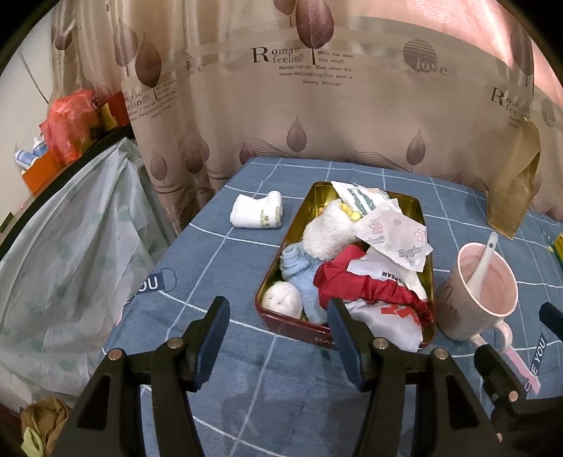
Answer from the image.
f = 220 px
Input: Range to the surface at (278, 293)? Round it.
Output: The camera is 0.21 m from the surface at (278, 293).
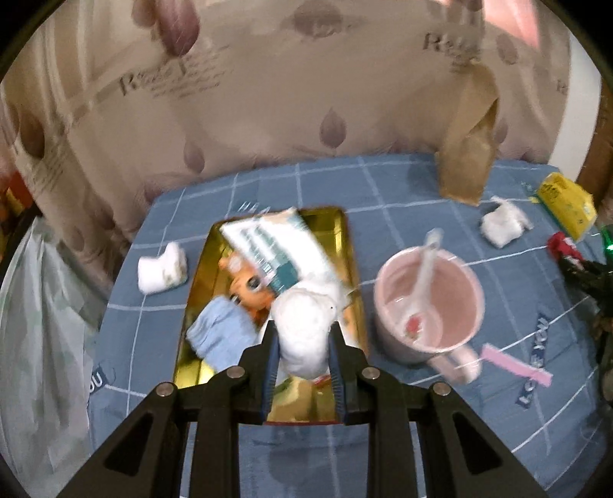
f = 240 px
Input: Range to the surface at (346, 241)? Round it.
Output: The camera is 0.26 m from the surface at (346, 241).
